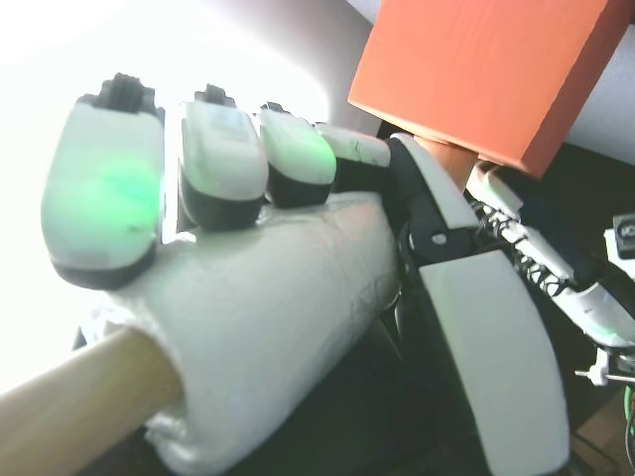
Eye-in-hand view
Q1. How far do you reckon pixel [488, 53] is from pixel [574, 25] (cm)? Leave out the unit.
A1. 3.1

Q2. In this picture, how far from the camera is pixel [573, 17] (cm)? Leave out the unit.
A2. 10.9

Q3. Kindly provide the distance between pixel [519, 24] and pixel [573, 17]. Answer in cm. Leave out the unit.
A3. 1.9

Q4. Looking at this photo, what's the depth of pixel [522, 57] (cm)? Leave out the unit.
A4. 12.1

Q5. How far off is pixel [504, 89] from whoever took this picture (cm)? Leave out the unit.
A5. 12.7

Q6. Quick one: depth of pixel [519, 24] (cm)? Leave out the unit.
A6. 12.0

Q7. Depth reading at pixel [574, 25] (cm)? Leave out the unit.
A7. 10.9

